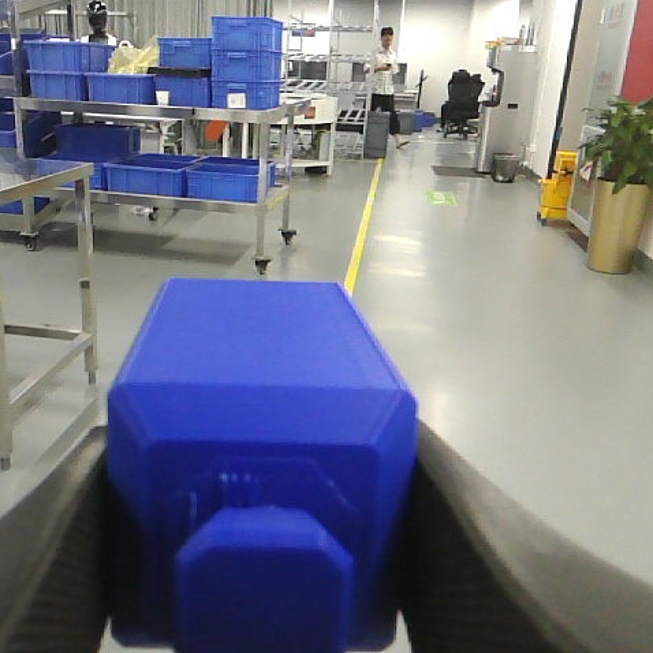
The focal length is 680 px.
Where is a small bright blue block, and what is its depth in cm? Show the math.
Pixel: (261, 394)
Edges: (107, 463), (413, 471)
Size in pixels = √((413 - 107)² + (471 - 463)²) = 306 px
Physical size ≈ 4.4 cm
Distance = focal length · physical size / size in pixels = 680 · 4.4 / 306 = 9.8 cm
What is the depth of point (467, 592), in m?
0.080
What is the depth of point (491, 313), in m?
3.265
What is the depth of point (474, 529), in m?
0.083
